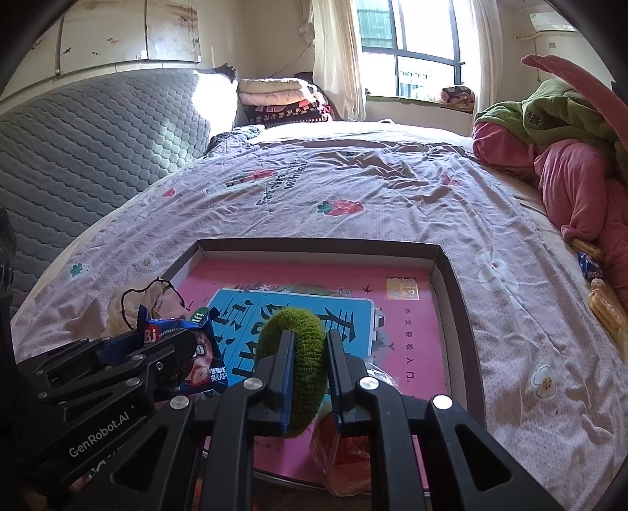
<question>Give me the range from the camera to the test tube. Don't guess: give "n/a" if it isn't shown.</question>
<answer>n/a</answer>
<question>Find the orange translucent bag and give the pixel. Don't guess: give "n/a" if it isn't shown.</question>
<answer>(345, 452)</answer>
